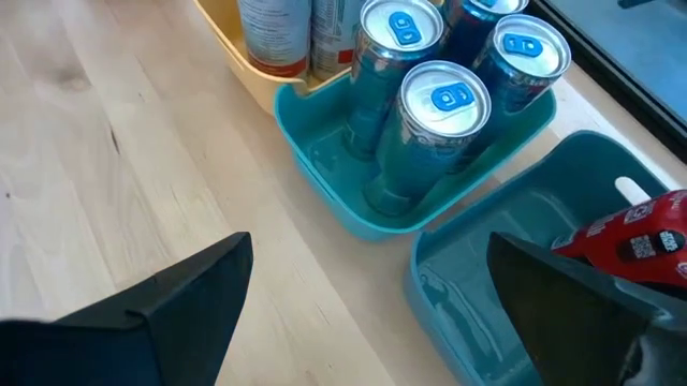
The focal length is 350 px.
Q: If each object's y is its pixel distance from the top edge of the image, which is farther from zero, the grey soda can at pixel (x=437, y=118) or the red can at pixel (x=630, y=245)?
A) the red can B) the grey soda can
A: A
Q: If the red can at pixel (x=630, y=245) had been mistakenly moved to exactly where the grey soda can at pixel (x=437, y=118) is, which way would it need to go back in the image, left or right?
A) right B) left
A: A
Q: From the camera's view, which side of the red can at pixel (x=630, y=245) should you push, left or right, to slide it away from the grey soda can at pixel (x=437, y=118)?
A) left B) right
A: A
